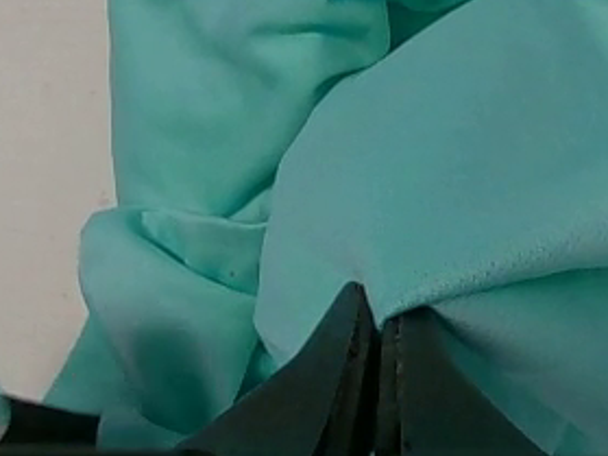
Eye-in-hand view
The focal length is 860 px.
Q1. Taking depth into account, what's the distance between the point at (423, 426) and the point at (33, 149)?
(1) 0.321 metres (2) 0.154 metres
A1. (1)

Q2. How far away does the point at (262, 411) sit from the point where this was shot?
(1) 0.045 metres (2) 0.091 metres (3) 0.064 metres (4) 0.130 metres
A2. (2)

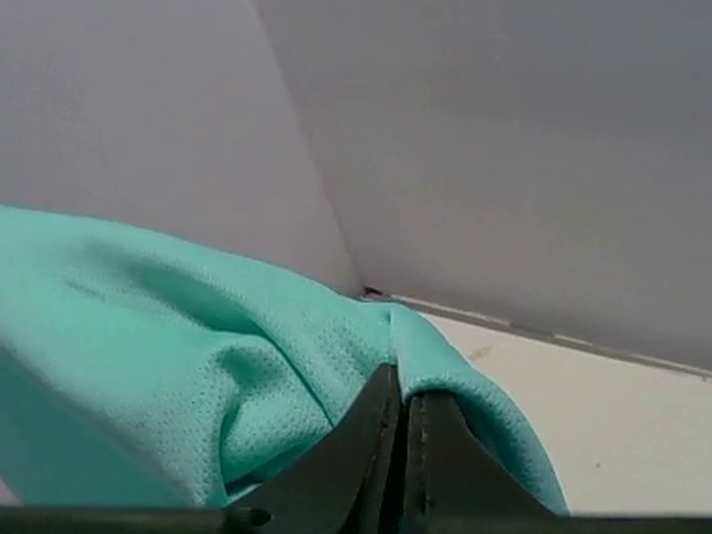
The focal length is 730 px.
Q3. Taking depth into account, what's the distance between the point at (464, 58) and the point at (380, 471)?
(1) 0.085 metres (2) 0.828 metres (3) 0.182 metres (4) 0.388 metres
A3. (2)

Q4. How far away does the point at (292, 105) sit from the point where this was shot?
(1) 1.910 metres (2) 0.658 metres (3) 1.122 metres (4) 0.387 metres
A4. (3)

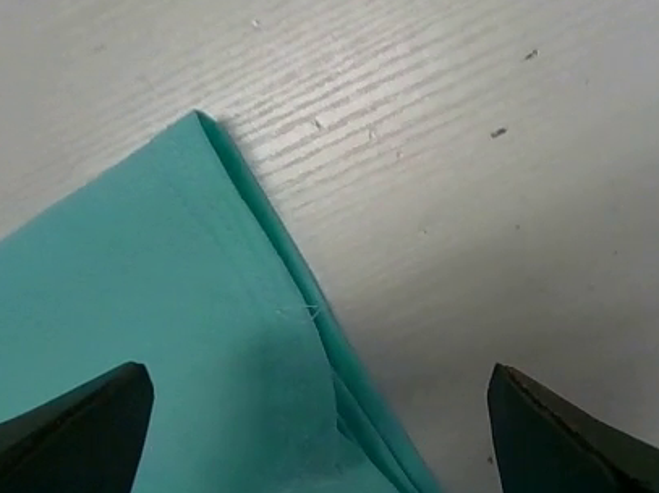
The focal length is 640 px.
Q5. Taking depth into account, what's the distance between the point at (355, 306) and the point at (548, 298)?
(1) 0.016 metres (2) 0.056 metres (3) 0.030 metres
A5. (2)

Q6. How far away does the point at (183, 377) sit from the point where this was shot?
(1) 0.118 metres (2) 0.338 metres (3) 0.200 metres (4) 0.070 metres
A6. (3)

